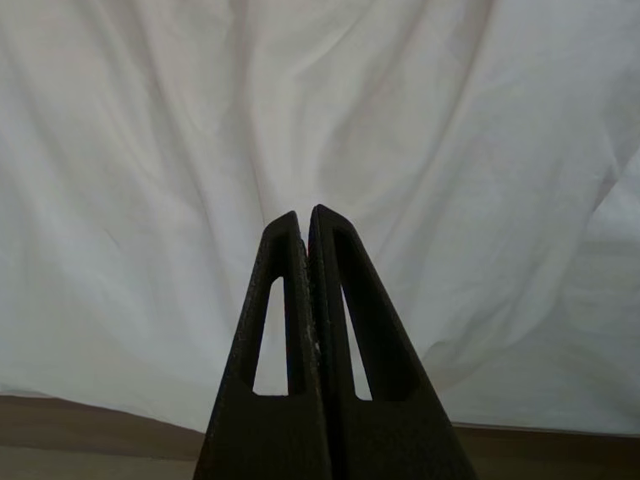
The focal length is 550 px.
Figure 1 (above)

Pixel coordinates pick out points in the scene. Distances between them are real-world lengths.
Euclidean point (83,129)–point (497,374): 14 inches
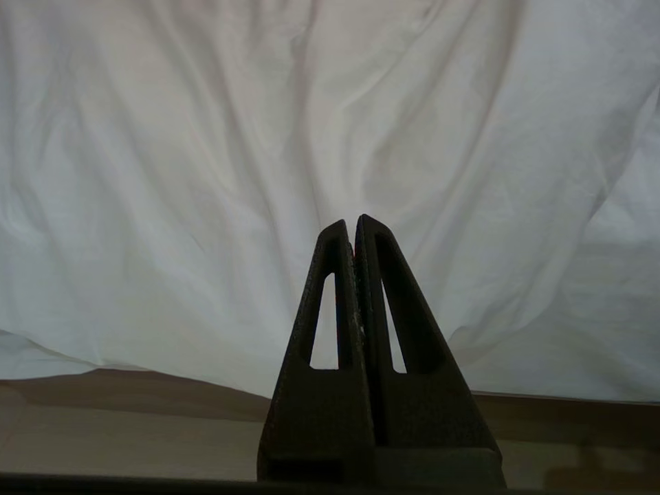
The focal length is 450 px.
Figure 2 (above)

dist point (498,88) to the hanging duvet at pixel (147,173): 10 inches
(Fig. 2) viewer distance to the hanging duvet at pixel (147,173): 13 inches
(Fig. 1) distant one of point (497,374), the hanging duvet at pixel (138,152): point (497,374)
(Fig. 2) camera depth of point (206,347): 13 inches
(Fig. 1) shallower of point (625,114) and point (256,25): point (625,114)
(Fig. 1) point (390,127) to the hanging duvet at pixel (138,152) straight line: 6 inches
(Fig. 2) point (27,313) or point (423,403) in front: point (423,403)
